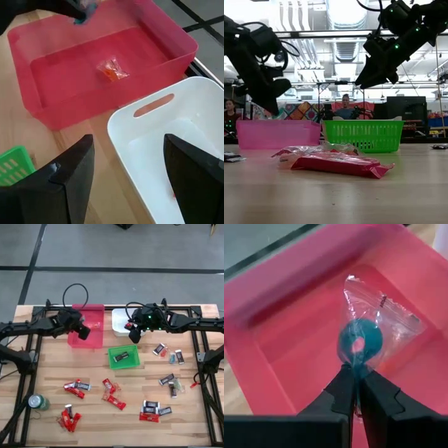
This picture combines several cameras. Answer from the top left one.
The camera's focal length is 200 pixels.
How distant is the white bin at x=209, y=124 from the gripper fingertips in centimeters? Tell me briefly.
The fingertips are 19.5 centimeters from the white bin at x=209, y=124.
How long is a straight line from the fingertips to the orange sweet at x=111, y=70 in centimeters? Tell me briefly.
Around 24.7 centimeters to the orange sweet at x=111, y=70.
